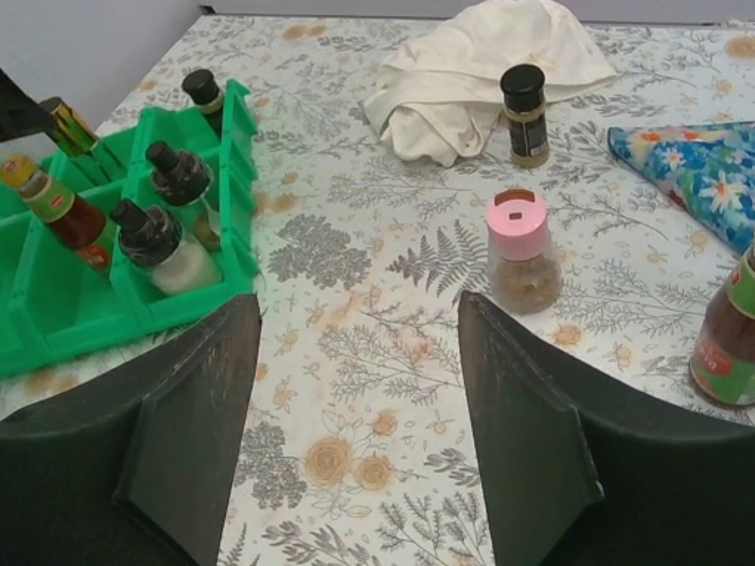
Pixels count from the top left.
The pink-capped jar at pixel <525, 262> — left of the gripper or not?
No
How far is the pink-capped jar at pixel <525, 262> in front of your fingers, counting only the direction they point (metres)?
Roughly 0.198 m
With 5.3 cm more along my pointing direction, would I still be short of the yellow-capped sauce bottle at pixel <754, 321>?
Yes
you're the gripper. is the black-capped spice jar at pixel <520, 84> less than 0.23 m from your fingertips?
No
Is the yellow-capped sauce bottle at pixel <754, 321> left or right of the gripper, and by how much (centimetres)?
22.8 cm to the right
